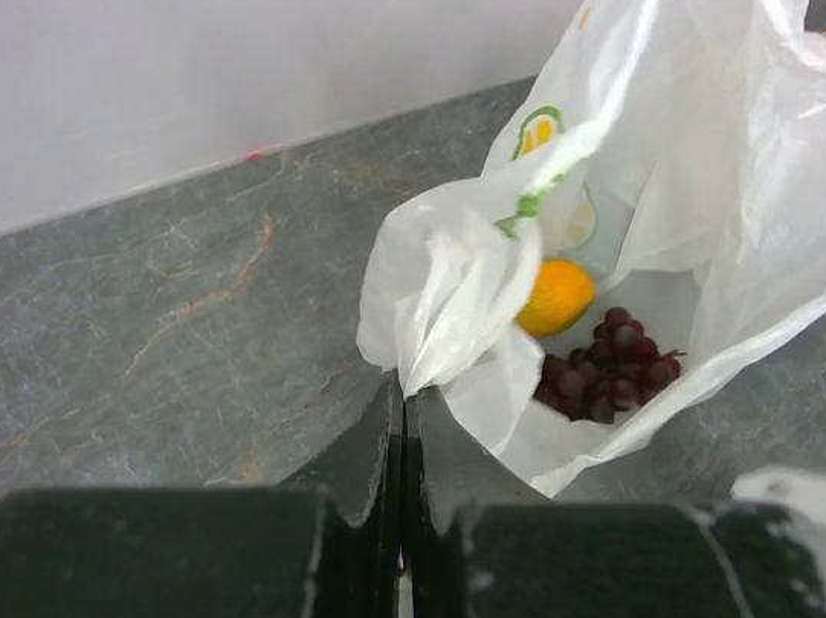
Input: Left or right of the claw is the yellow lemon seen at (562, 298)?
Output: right
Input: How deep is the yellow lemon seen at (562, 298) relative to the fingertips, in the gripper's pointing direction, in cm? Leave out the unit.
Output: 20.6
